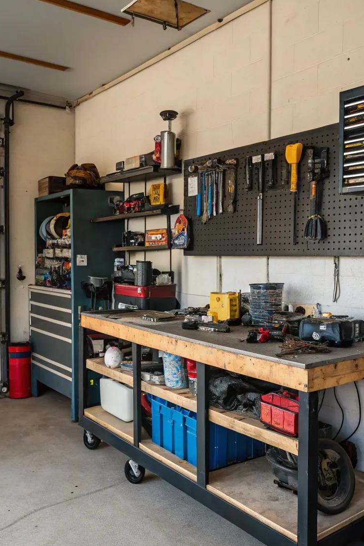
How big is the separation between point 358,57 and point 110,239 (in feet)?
8.21

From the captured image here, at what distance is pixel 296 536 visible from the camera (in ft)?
5.96

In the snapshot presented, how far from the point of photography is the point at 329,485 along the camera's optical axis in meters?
2.14

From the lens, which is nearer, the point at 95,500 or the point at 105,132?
the point at 95,500

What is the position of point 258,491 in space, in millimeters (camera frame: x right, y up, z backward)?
(343, -978, -2181)

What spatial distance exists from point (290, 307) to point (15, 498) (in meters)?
1.84

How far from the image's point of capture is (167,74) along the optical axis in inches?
151

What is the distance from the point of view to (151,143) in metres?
4.05

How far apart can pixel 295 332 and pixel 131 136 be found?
8.64 ft

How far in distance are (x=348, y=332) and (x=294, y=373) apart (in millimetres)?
404

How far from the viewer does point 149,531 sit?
7.69 ft

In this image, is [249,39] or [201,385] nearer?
[201,385]

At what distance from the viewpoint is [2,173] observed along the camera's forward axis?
4821 mm

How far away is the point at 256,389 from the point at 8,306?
10.3ft

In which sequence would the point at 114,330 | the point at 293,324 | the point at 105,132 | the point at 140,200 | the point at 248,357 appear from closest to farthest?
the point at 248,357 < the point at 293,324 < the point at 114,330 < the point at 140,200 < the point at 105,132

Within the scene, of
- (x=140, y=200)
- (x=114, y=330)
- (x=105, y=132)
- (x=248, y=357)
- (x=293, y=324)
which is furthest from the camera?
(x=105, y=132)

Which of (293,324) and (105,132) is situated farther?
(105,132)

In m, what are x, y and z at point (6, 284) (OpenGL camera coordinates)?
(-1.70, -0.11, -4.84)

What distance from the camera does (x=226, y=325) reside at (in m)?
2.50

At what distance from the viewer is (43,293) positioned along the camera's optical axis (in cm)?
457

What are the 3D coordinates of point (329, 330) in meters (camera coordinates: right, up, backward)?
(0.62, -0.24, -2.04)

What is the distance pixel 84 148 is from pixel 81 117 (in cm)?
35

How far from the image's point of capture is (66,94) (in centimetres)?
501
